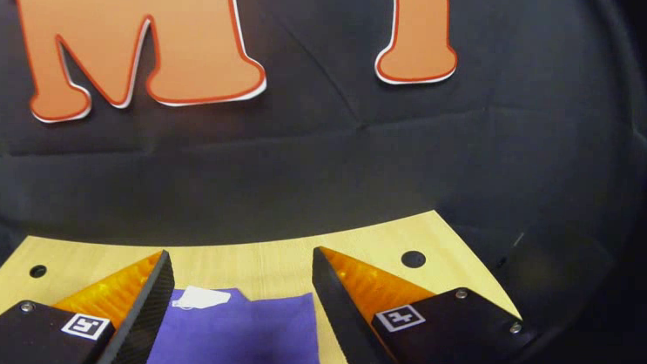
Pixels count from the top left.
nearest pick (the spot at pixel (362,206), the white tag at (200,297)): The white tag at (200,297).
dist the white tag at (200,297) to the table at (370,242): 14.7 inches.
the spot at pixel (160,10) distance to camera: 8.3 inches.
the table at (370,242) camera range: 24.4 inches.
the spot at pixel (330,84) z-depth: 13.7 inches.
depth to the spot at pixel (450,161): 21.9 inches.
